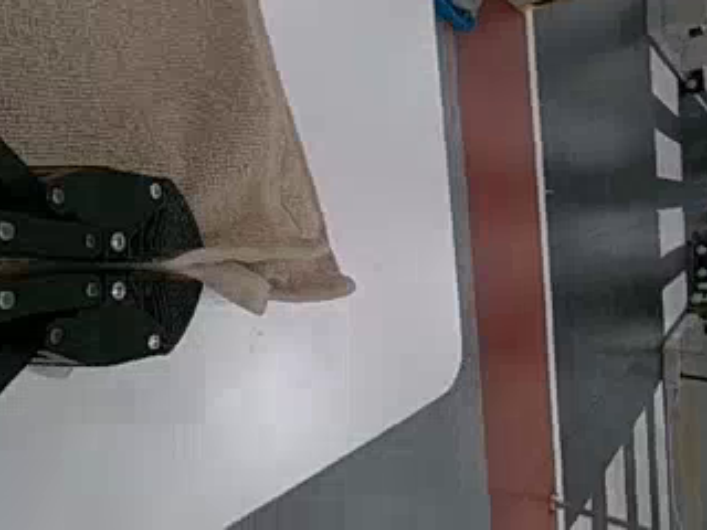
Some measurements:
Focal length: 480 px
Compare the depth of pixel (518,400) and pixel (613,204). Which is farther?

pixel (613,204)

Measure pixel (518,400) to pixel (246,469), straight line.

2.54 metres

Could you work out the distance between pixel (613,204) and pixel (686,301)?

4.31 metres

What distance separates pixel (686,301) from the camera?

7.10 metres

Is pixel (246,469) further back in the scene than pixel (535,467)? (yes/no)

no

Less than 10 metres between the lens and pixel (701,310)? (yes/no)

yes

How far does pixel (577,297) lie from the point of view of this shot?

3.26 metres

